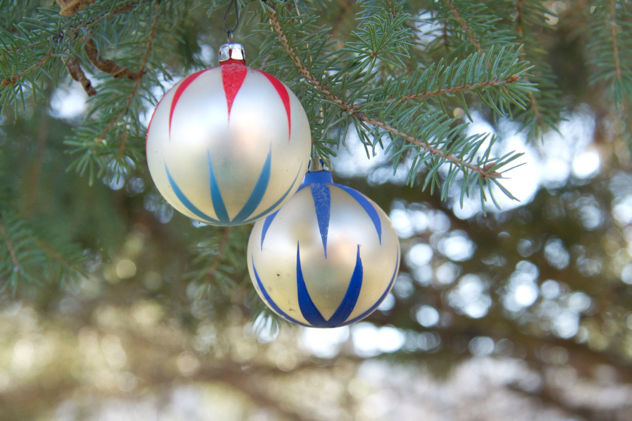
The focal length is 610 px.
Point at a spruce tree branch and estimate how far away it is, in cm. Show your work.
Location: (362, 115)
Opposite edges: (266, 11), (499, 175)
Size in pixels = sqrt((499 - 266)^2 + (175 - 11)^2) = 285 px
True size ≈ 11.9 cm
Distance from the camera = focal length * true size / size in pixels = 610 * 11.9 / 285 = 25.5 cm
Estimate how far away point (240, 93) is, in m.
0.227
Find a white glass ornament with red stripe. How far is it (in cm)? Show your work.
Location: (228, 142)
Opposite edges: (197, 219), (258, 69)
Size in pixels = sqrt((258 - 197)^2 + (219 - 69)^2) = 162 px
True size ≈ 6.0 cm
Distance from the camera = focal length * true size / size in pixels = 610 * 6.0 / 162 = 22.6 cm
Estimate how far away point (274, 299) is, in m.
0.286
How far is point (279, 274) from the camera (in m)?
0.278
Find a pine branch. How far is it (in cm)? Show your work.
Location: (459, 88)
Opposite edges: (389, 99), (519, 78)
Size in pixels = sqrt((519 - 389)^2 + (99 - 78)^2) = 132 px
True size ≈ 5.4 cm
Distance from the camera = focal length * true size / size in pixels = 610 * 5.4 / 132 = 25.0 cm
